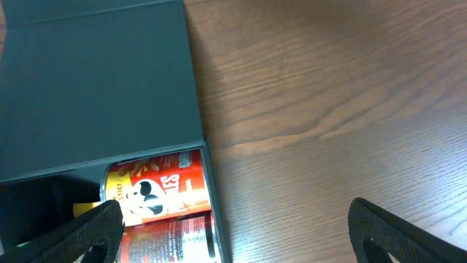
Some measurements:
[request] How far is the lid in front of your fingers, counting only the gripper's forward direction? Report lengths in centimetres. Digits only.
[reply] 14.9
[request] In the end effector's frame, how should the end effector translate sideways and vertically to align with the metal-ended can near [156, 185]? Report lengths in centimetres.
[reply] left 7.2, down 6.9
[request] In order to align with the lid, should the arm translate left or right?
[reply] left
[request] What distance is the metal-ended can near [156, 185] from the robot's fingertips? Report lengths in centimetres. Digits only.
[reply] 14.9
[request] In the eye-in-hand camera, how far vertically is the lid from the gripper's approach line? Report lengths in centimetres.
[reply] up 0.4
